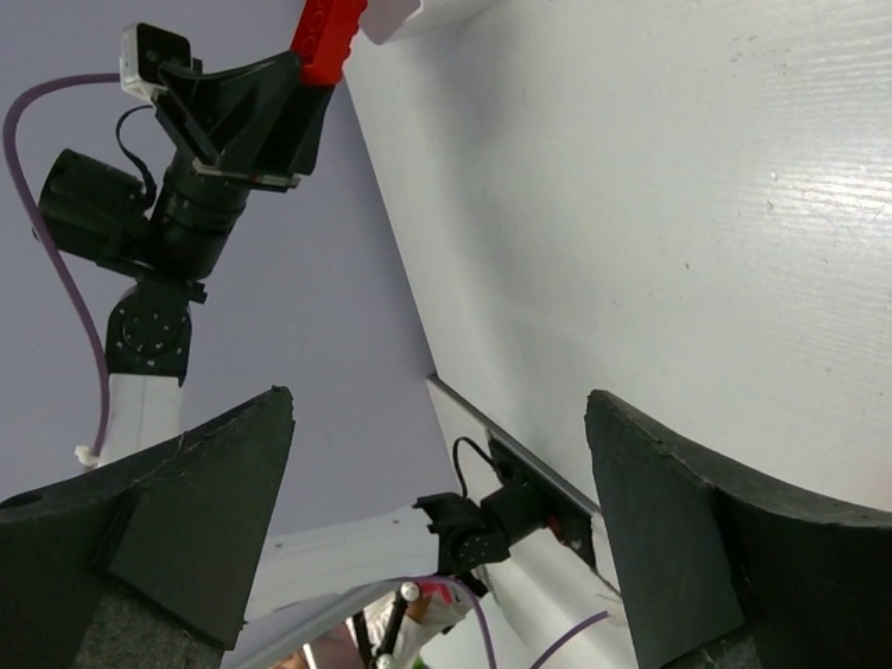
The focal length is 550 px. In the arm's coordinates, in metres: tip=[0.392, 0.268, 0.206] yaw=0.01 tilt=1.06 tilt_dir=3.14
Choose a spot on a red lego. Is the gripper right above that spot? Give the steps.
Red lego: at (328, 39)
Going straight down, the gripper lands at: (874, 197)
Error right in the image ~ -0.267 m
Error up in the image ~ -0.008 m (measured in the arm's xy plane; from this camera angle, the point appears above the landing spot)
Image right, in the arm's axes = (cos(yaw), sin(yaw)) = (cos(0.01), sin(0.01)) = (1.000, 0.010)
Image up, in the arm's axes = (-sin(yaw), cos(yaw)) = (-0.010, 1.000)
Move = error right * image right + error up * image up = -0.267 * (1.000, 0.010) + (-0.008) * (-0.010, 1.000) = (-0.267, -0.011) m
Target = tip + move = (0.392, 0.268) + (-0.267, -0.011) = (0.125, 0.257) m
Length of the move = sqrt((-0.267)**2 + (-0.011)**2) = 0.267 m
Lined up (within 0.02 m)? 0.267 >= 0.02, so no
